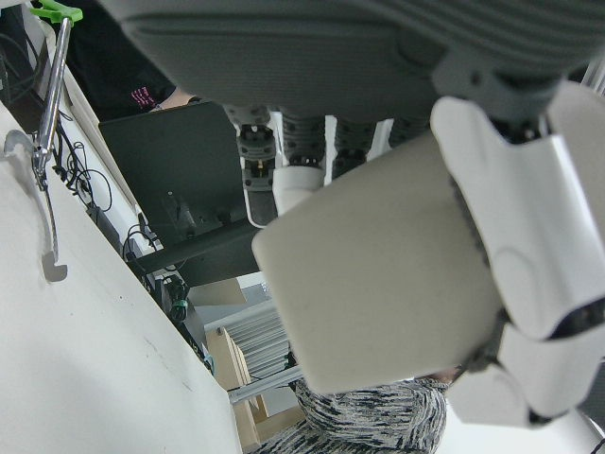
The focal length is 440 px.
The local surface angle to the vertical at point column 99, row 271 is 90°.
